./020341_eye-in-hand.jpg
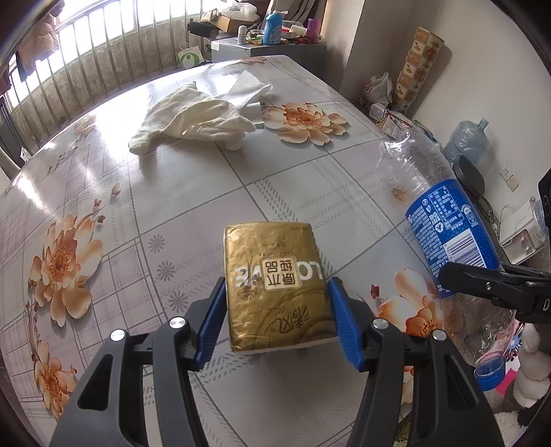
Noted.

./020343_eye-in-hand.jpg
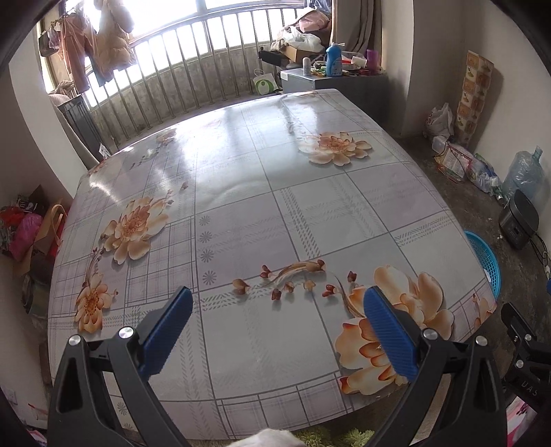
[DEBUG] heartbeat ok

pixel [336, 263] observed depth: 0.184 m
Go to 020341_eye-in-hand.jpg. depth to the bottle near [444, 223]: 0.117 m
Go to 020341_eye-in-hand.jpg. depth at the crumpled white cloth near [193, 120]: 0.179 m
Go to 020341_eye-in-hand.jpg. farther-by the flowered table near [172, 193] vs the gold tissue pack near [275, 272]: 0.060 m
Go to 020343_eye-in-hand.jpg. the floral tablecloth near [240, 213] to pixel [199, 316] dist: 0.118 m
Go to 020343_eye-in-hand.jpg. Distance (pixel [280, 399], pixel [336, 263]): 0.125 m
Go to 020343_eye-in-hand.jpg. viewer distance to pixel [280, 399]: 0.120 m
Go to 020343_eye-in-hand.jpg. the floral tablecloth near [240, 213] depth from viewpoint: 0.232 m
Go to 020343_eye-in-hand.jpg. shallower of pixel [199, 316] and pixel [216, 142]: pixel [199, 316]
